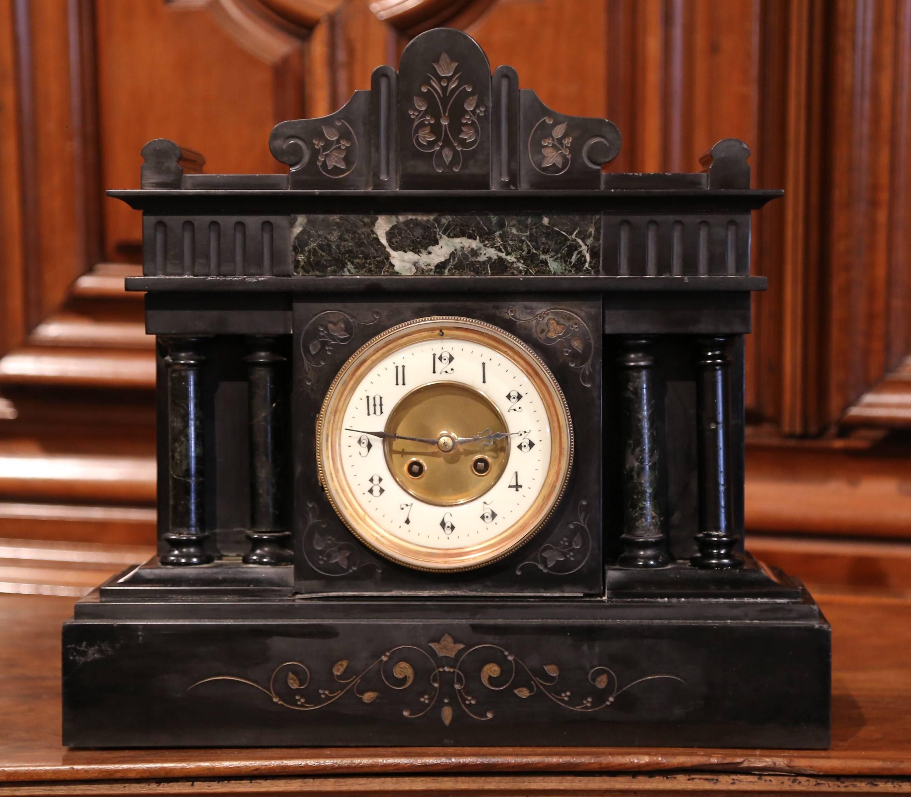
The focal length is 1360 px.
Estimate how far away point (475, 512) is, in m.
0.75
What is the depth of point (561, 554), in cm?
75.0
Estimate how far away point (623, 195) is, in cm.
74.3
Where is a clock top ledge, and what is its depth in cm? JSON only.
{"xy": [445, 197], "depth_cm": 74.6}
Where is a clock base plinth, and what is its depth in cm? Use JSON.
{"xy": [440, 669], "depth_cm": 73.4}
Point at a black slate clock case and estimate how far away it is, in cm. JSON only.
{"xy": [620, 516], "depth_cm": 78.3}
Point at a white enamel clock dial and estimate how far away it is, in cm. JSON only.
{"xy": [445, 443], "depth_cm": 74.7}
